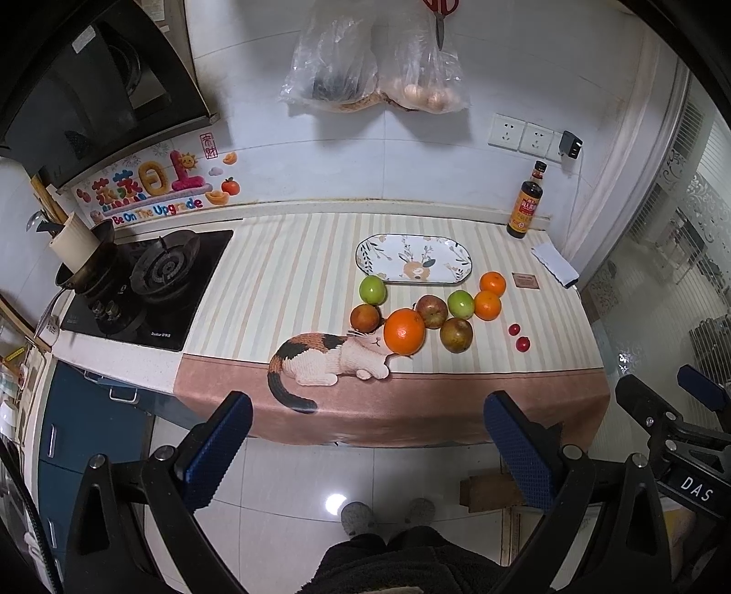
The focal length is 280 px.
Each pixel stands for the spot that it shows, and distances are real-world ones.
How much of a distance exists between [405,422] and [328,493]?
2.668 feet

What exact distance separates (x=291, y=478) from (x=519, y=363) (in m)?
1.04

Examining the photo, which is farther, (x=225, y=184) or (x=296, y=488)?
(x=296, y=488)

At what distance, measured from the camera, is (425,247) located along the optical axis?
0.69 m

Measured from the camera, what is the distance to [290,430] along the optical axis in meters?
0.54

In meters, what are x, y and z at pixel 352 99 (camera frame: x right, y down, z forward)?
(-0.031, -0.427, 0.451)

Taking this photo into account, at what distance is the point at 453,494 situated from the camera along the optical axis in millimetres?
983

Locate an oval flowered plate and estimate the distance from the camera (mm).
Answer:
[414,259], 667 mm

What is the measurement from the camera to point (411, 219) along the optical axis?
770 millimetres

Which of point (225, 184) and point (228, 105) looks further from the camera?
point (225, 184)

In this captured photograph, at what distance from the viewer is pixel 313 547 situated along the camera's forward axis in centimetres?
84.8

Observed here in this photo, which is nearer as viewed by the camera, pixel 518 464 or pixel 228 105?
pixel 518 464

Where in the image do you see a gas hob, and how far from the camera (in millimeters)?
(151, 288), 597 millimeters

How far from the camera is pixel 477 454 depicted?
1084mm

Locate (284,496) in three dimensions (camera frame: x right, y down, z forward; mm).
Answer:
(-361, 809, 983)

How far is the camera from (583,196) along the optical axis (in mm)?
589

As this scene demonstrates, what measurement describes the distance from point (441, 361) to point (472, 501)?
727 mm

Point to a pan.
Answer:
(87,270)

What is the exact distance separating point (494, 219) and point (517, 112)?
34.8 cm

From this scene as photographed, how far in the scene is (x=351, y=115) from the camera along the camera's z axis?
544mm
